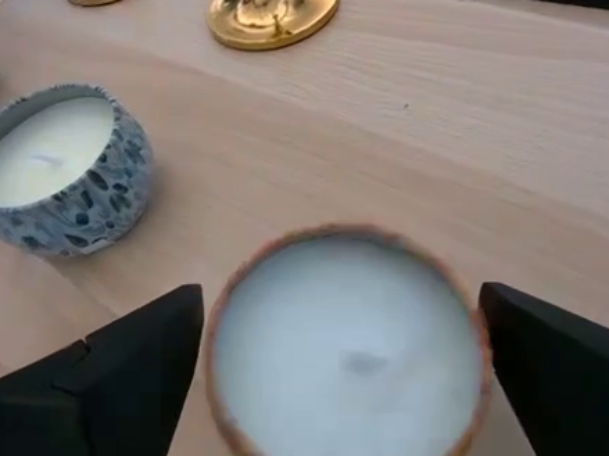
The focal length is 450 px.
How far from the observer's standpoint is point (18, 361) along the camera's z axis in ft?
1.019

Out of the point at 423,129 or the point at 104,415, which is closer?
the point at 104,415

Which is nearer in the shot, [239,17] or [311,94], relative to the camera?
[311,94]

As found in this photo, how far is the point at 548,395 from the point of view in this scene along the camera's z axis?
0.269ft

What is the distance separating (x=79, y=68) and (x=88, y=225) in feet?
0.409

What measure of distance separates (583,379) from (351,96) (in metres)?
0.136

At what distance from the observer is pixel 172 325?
86mm

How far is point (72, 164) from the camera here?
0.148 meters

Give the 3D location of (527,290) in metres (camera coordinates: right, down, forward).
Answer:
(0.063, 0.018, 0.128)

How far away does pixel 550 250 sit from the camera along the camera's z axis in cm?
13.3

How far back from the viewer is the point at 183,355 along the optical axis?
9.3cm

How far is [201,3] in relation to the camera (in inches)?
9.32

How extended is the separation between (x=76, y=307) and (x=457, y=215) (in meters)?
0.288

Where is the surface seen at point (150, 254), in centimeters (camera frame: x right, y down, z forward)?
(-5.5, 0.9, 15.8)

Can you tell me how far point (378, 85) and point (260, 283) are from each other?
120 mm

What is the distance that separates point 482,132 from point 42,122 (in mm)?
160

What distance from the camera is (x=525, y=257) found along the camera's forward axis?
133 millimetres

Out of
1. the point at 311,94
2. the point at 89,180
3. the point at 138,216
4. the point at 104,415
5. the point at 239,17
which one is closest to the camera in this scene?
the point at 104,415

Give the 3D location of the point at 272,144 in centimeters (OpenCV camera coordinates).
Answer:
(-1.3, -3.2, 17.5)

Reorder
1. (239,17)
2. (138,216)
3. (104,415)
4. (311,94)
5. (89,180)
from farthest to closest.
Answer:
(239,17), (311,94), (138,216), (89,180), (104,415)

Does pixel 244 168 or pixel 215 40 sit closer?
pixel 244 168

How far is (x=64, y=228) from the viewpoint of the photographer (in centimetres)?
13.9
